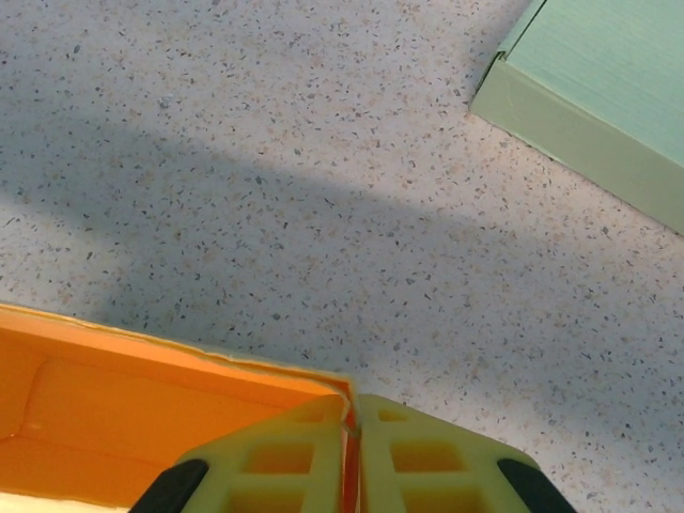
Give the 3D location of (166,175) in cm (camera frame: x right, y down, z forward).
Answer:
(-9.7, -4.6, 22.7)

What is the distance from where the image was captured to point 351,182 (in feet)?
0.749

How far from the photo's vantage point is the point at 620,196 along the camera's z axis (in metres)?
0.225

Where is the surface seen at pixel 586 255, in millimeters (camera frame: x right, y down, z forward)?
(130, -3, 222)

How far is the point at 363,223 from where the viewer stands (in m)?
0.224

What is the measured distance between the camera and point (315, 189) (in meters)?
0.227

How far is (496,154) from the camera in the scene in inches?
9.16

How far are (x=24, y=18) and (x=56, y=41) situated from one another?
0.083 feet

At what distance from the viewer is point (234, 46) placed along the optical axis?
0.800ft

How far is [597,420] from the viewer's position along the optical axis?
20.6 cm

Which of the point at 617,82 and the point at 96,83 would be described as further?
the point at 96,83

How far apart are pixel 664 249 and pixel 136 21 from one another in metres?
0.327

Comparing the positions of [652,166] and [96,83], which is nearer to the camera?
[652,166]

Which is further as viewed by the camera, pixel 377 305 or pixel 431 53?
pixel 431 53

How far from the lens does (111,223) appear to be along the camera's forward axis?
0.222m

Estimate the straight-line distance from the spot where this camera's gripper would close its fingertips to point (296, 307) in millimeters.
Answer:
125

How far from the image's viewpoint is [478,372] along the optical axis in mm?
209

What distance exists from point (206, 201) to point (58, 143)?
3.60 inches

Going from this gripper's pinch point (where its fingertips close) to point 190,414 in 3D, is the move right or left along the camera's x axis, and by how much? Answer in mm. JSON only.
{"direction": "left", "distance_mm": 66}

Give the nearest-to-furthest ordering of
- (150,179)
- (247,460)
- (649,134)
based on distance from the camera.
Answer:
(247,460), (649,134), (150,179)

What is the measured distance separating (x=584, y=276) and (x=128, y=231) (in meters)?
0.242

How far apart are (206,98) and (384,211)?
0.393 feet

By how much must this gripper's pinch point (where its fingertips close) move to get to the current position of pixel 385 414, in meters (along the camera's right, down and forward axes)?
(0.007, -0.005, -0.012)

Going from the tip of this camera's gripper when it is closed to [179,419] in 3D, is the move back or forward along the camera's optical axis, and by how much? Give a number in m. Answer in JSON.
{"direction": "forward", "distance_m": 0.081}

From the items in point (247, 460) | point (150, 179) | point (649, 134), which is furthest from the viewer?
point (150, 179)

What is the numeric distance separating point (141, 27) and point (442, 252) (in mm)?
220

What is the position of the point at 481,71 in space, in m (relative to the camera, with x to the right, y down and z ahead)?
(0.080, -0.111, 0.243)
